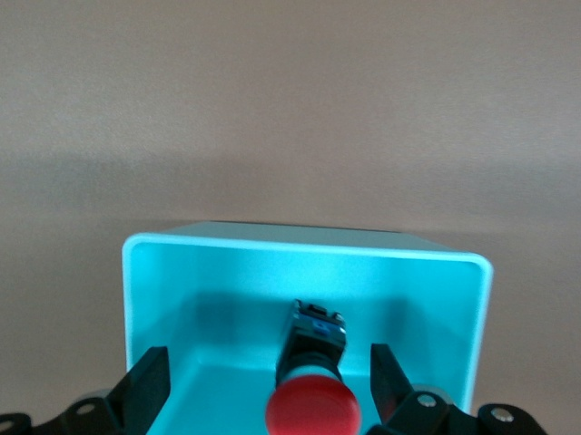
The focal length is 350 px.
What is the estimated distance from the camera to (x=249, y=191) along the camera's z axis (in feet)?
0.660

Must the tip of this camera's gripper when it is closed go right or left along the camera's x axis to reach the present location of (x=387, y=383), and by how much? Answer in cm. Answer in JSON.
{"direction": "right", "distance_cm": 4.3}

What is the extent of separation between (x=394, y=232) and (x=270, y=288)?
0.080 meters

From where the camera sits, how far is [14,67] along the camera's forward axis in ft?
0.629

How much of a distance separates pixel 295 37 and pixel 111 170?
12.7 centimetres

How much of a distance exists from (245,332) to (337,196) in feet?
0.329

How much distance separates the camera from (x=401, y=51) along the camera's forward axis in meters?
0.188

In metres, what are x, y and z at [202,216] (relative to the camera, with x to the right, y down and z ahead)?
(-0.052, -0.003, 0.204)

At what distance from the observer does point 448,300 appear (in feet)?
0.524

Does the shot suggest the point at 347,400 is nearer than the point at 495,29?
Yes

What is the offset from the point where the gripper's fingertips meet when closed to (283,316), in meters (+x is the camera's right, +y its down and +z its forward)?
(0.004, -0.004, 0.050)

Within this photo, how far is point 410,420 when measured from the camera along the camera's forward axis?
0.096m

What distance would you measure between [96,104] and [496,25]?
0.725ft

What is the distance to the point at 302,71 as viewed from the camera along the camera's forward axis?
19.0cm

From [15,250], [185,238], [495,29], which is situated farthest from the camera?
[15,250]

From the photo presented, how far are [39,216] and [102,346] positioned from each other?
88 mm

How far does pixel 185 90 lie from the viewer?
193mm

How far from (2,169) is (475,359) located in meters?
0.264

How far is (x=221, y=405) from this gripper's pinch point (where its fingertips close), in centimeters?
5.4

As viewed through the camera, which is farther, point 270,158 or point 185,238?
point 270,158

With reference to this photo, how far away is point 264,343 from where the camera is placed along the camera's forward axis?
21.8cm

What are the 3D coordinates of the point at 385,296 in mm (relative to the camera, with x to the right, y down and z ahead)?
(55, 45, 210)

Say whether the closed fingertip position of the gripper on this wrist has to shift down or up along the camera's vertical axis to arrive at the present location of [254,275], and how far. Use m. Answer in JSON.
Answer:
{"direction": "up", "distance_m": 0.030}

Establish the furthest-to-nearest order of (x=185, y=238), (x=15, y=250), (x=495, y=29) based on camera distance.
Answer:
(x=15, y=250) → (x=495, y=29) → (x=185, y=238)

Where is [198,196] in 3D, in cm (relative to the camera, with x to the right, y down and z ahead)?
(-5.5, -1.5, 20.2)

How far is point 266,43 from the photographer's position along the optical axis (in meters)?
0.188
